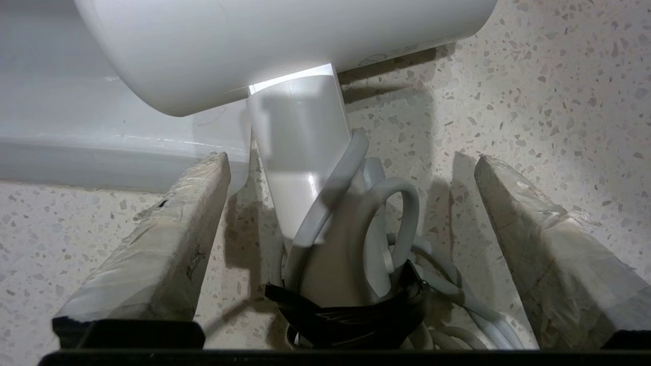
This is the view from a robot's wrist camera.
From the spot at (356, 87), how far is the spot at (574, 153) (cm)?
Straight line: 10.6 centimeters.
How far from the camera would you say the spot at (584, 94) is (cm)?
Its depth is about 15.0 centimeters.
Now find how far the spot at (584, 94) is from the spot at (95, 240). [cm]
I get 23.8 centimeters.
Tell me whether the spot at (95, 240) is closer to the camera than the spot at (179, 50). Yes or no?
no
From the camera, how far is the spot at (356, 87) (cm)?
The camera is 15.1 centimeters from the spot at (356, 87).
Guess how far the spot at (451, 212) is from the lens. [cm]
Approximately 15.4 centimeters.
